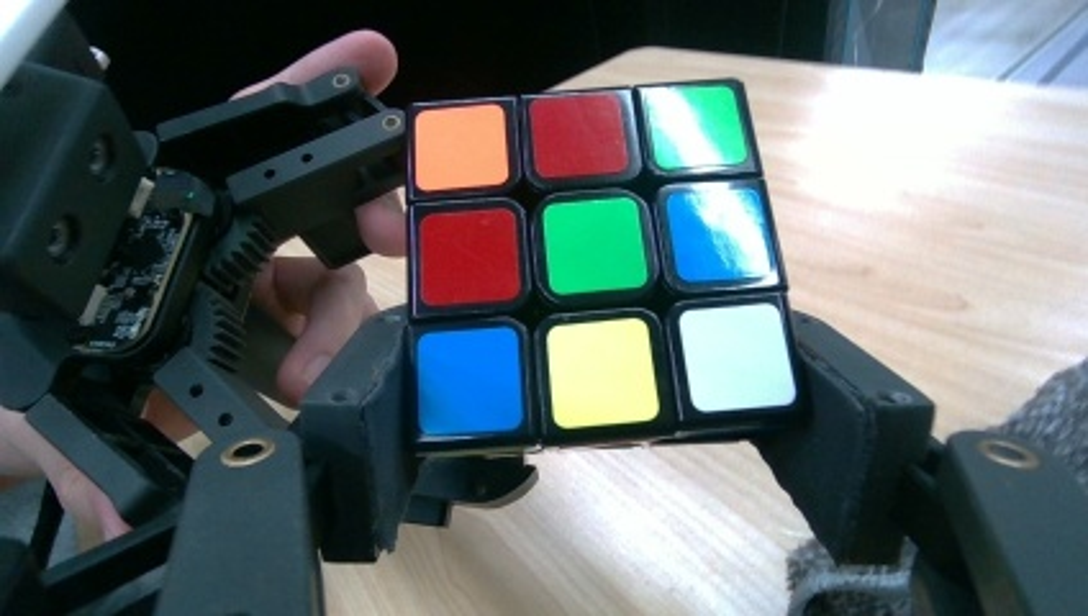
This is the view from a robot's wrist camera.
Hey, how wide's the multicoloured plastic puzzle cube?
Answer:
Approximately 2.2 in.
